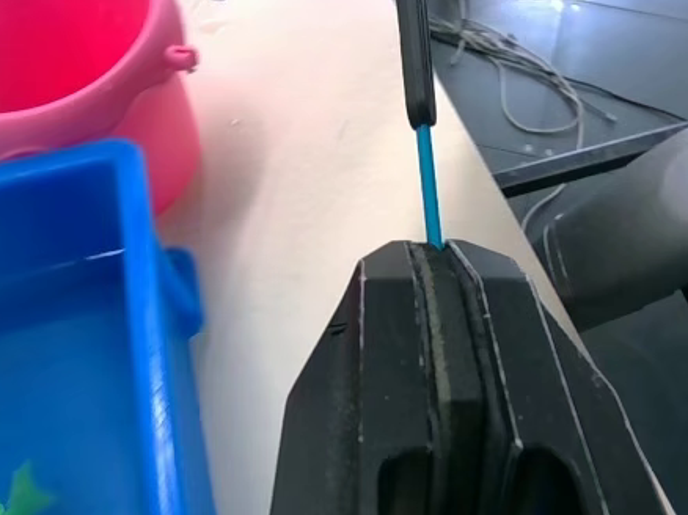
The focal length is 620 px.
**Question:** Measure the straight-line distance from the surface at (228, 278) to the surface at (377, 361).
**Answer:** 10.2 inches

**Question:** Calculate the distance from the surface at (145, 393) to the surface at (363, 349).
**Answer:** 5.8 inches

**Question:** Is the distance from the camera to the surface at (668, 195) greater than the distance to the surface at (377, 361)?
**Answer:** yep

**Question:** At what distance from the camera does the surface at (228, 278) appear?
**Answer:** 12.4 inches

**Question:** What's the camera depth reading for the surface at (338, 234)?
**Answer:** 12.8 inches

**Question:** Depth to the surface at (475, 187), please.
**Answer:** 13.0 inches

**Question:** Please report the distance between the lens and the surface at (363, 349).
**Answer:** 2.5 inches

